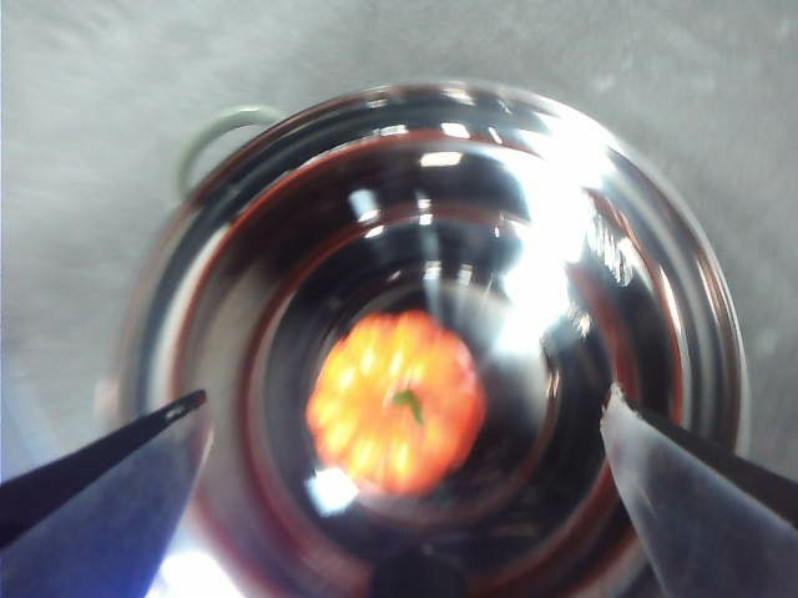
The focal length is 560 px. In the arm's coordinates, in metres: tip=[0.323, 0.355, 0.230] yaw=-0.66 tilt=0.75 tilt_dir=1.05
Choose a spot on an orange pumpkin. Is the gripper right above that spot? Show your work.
Orange pumpkin: pixel (394, 414)
Where the gripper would land: (436, 453)
Gap right in the picture ≈ -0.018 m
Gap up in the picture ≈ 0.015 m
Picture right, in the arm's axes = (cos(yaw), sin(yaw)) = (cos(-0.66), sin(-0.66)) = (0.790, -0.613)
Picture up, in the arm's axes = (-sin(yaw), cos(yaw)) = (0.613, 0.790)
Move = gap right × picture right + gap up × picture up = -0.018 × (0.790, -0.613) + 0.015 × (0.613, 0.790) = (-0.005, 0.023) m
Goal = tip + move = (0.323, 0.355) + (-0.005, 0.023) = (0.318, 0.378) m
Length of the move = √((-0.005)² + 0.023²) = 0.024 m
Lined up (within 0.02 m)? 0.024 ≥ 0.02, so no
